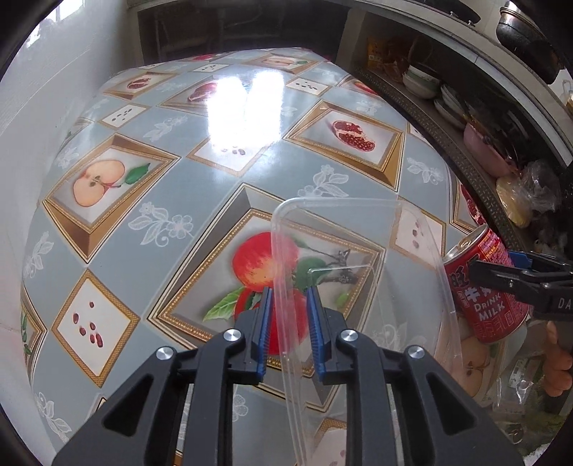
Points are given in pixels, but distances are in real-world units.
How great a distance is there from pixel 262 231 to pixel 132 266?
106mm

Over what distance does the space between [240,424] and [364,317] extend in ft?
0.375

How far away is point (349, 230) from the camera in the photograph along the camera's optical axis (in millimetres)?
177

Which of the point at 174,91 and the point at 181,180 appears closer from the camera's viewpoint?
the point at 181,180

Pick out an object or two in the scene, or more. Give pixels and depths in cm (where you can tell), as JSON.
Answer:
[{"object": "fruit-patterned tablecloth", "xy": [172, 186], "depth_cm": 17.4}, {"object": "white wall", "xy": [43, 90]}, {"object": "clear plastic container", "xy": [358, 272]}, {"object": "can", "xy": [484, 287]}]

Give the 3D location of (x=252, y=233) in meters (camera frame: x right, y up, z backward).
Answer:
(-0.025, 0.006, -0.165)

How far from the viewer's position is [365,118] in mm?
268

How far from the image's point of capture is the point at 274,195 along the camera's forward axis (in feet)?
0.600

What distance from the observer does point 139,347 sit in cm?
11.1

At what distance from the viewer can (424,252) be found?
0.177 m

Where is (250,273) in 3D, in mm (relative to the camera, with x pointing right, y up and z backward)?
(-25, -23, -150)

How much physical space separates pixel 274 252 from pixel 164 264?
3.24 inches

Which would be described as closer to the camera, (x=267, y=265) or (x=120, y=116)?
(x=267, y=265)

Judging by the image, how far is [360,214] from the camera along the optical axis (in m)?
0.186

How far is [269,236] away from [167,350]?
0.115m

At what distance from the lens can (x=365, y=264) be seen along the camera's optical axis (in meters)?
0.165

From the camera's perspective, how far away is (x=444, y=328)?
0.145 meters

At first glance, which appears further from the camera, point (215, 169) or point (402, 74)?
point (402, 74)
